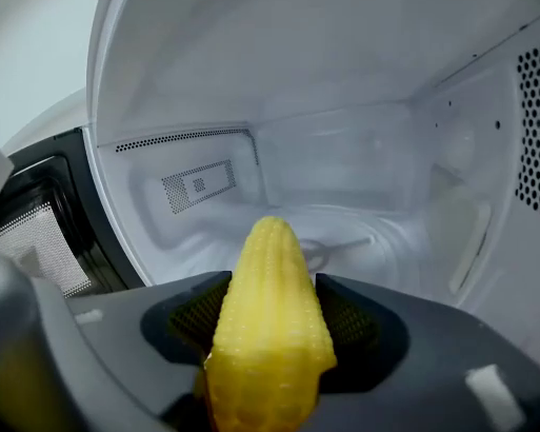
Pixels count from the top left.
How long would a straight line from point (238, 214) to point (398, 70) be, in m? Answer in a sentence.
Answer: In the real scene, point (238, 214) and point (398, 70) are separated by 0.354 metres, point to point.
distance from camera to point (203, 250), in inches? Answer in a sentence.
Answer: The estimated depth of point (203, 250) from the camera is 9.4 inches.
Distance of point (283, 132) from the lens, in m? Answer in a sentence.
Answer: From where the picture was taken, point (283, 132) is about 0.280 metres away.
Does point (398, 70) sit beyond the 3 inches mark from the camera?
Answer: Yes
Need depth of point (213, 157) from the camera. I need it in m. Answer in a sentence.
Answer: Point (213, 157) sits 0.260 metres from the camera.
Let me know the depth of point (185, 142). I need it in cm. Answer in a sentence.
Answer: The distance between the lens and point (185, 142) is 20.1 centimetres.
